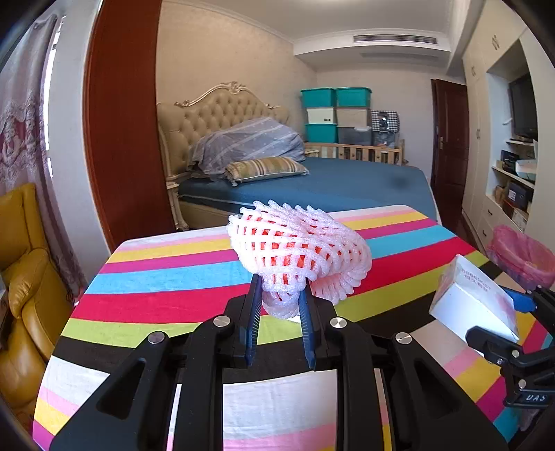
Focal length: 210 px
**Can you tell me whether point column 239, row 108 or point column 101, row 192 is closer to the camera?**
point column 101, row 192

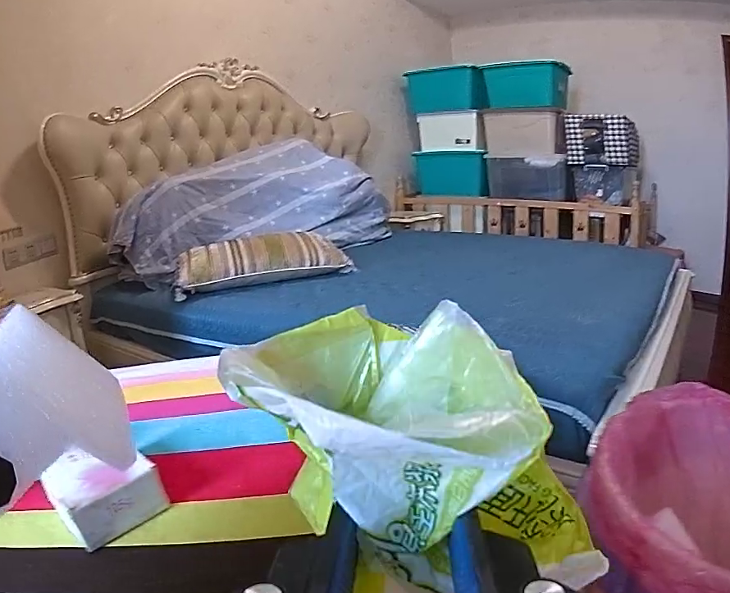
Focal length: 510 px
**Can you tell me whether point column 279, row 42 or point column 86, row 335 is closer to the camera?**
point column 86, row 335

